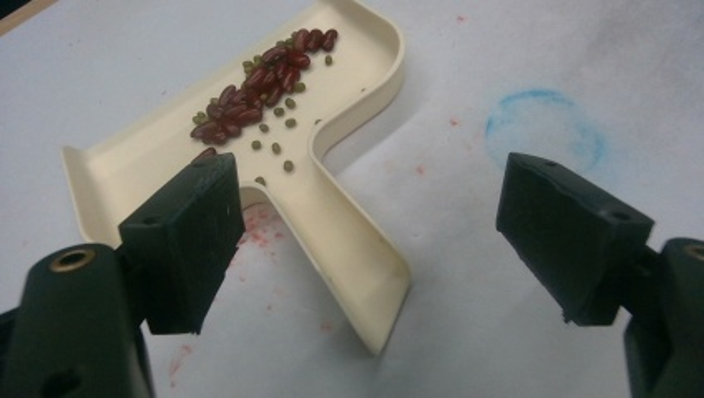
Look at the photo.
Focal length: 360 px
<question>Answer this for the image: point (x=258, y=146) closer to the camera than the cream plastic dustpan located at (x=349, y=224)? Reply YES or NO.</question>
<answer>NO</answer>
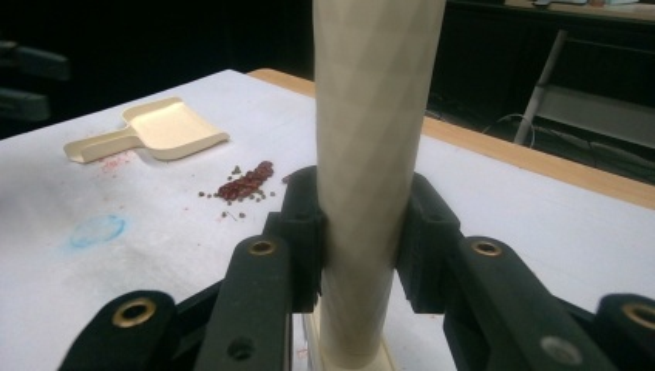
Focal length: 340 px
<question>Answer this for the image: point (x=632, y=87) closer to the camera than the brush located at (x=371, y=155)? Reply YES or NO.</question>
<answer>NO</answer>
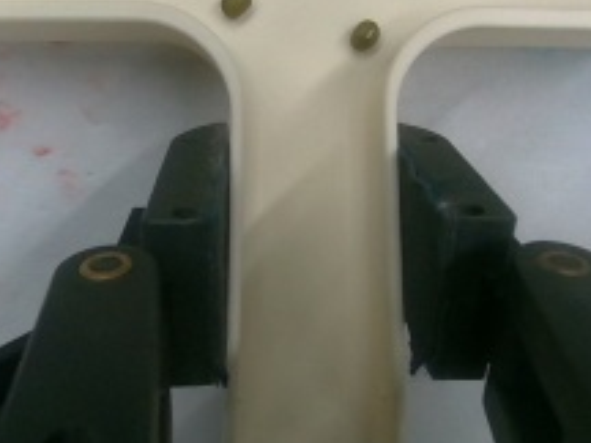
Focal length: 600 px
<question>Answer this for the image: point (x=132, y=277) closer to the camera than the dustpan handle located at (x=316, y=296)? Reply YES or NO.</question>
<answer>YES</answer>
